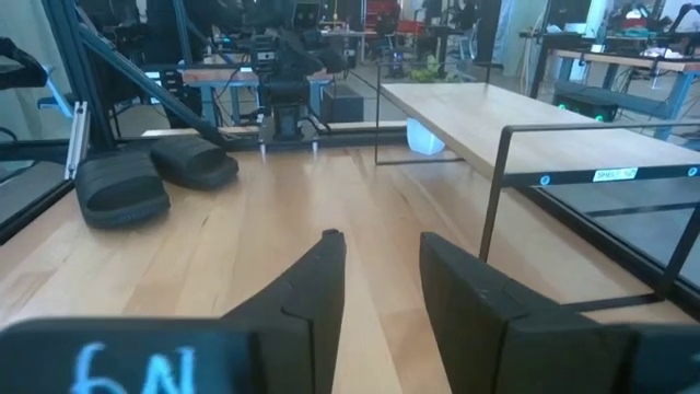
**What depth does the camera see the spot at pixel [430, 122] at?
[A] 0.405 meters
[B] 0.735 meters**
[A]

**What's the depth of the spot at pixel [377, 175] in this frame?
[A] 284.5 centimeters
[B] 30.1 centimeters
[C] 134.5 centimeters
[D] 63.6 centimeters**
[D]

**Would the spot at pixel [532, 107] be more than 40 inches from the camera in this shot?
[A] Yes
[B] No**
[B]

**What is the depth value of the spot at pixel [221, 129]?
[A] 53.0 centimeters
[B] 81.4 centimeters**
[B]

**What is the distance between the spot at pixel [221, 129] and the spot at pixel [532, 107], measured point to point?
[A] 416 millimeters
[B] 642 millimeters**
[B]

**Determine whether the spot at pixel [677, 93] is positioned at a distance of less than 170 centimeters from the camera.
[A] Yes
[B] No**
[B]

